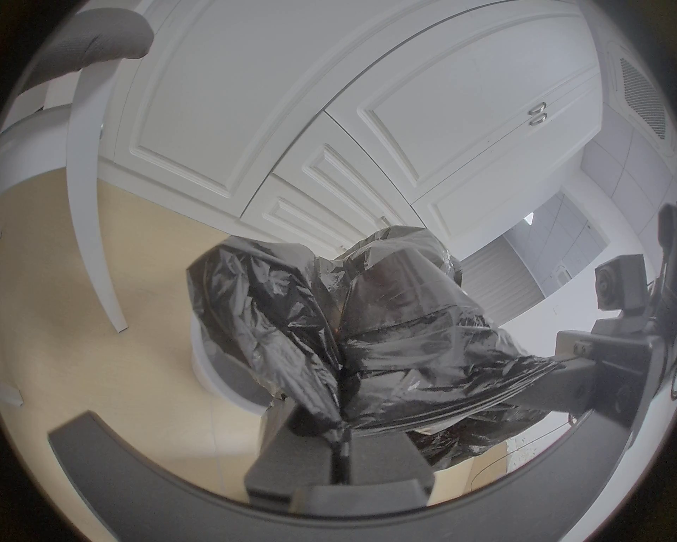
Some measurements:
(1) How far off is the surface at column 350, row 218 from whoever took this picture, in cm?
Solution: 55.7 cm
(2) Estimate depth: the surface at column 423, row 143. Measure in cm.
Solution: 39.2 cm
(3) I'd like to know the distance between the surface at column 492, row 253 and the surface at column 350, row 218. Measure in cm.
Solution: 581.4 cm
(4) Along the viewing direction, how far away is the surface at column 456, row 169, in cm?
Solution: 46.9 cm
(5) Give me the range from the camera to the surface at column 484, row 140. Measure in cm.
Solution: 38.2 cm
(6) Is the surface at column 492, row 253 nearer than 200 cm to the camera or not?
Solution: no
